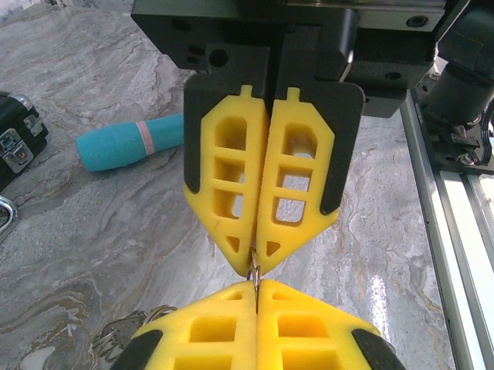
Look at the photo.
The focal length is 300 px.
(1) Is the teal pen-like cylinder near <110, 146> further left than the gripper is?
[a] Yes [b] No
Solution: a
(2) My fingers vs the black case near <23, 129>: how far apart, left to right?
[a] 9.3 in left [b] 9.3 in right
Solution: a
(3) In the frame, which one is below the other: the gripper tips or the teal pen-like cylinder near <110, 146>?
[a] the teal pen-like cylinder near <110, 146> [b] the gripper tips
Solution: b
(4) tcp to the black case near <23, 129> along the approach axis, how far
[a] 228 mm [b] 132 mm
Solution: a
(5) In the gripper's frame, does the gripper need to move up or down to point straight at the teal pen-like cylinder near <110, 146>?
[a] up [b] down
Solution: b
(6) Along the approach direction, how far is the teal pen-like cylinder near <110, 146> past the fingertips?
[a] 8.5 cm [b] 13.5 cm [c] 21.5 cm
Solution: c
